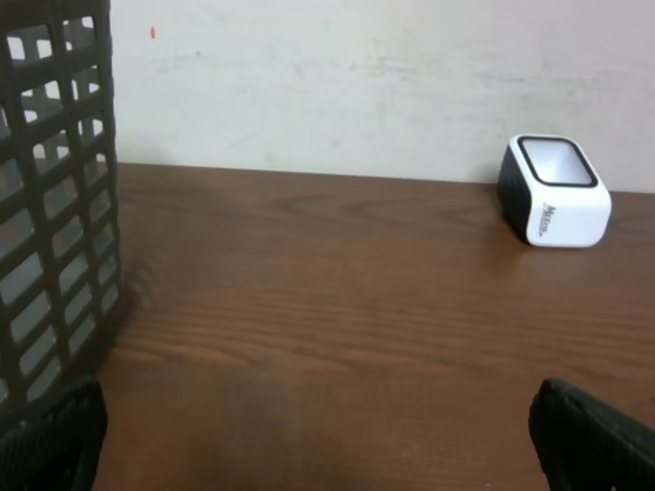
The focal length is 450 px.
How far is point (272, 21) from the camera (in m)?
0.505
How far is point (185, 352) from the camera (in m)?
0.326
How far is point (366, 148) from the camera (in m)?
0.585
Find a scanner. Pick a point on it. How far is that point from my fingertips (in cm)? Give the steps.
Where the fingertips would meet: at (311, 402), depth ≈ 9.5 cm
Scanner: at (555, 191), depth ≈ 45.3 cm
Ahead = object depth - fingertip depth = 45.3 - 9.5 = 35.8 cm
Right of the fingertips ≈ 24.4 cm
Down from the fingertips ≈ -8.8 cm
Straight-line distance = √(ahead² + right² + down²) = √(35.8² + 24.4² + (-8.8)²) = 44.2 cm
